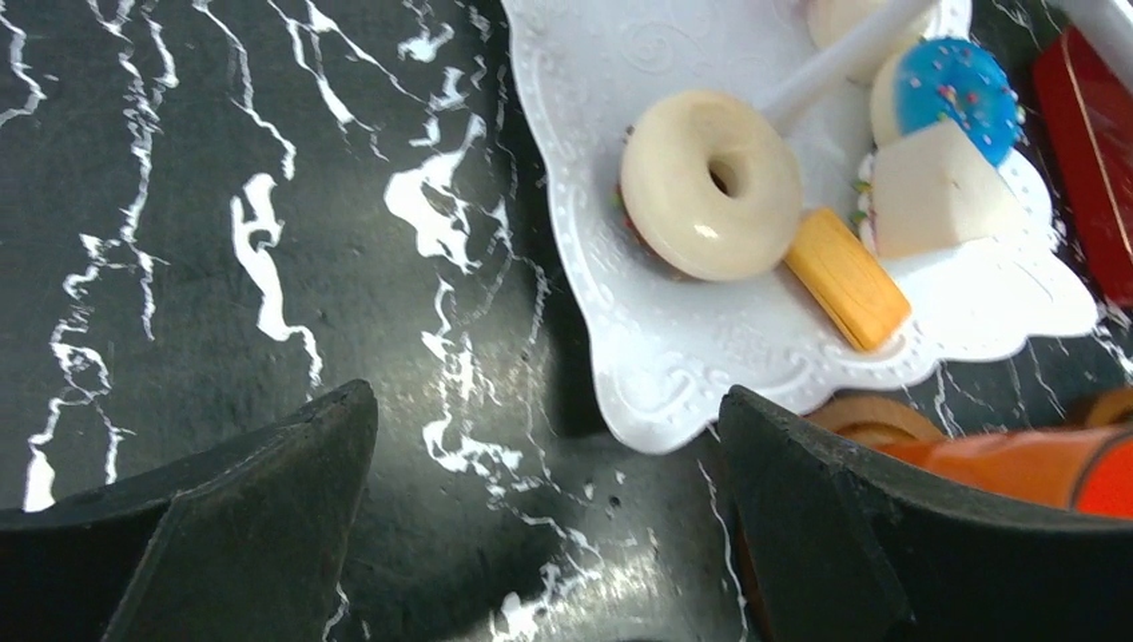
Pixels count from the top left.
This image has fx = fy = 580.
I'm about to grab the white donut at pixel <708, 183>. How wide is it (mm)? 69 millimeters
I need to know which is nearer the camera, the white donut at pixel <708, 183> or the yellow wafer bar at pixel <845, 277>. the white donut
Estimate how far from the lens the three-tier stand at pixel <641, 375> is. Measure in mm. 181 millimeters
